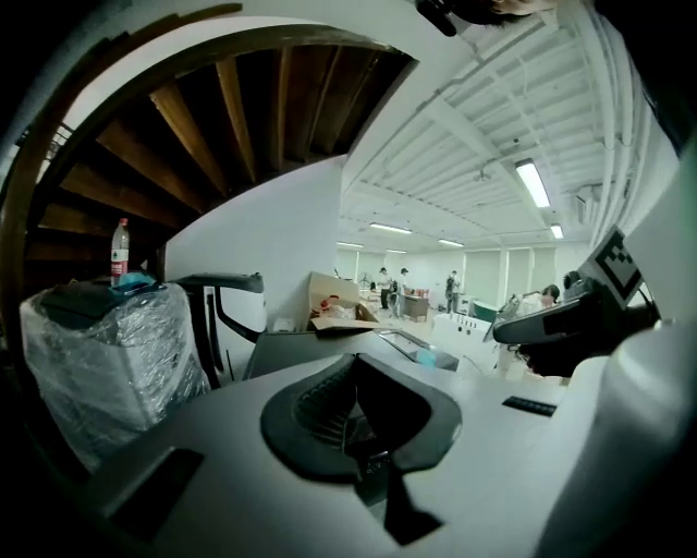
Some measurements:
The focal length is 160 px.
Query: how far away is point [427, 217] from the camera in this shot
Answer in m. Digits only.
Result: 3.428
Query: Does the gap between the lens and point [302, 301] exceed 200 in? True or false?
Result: false
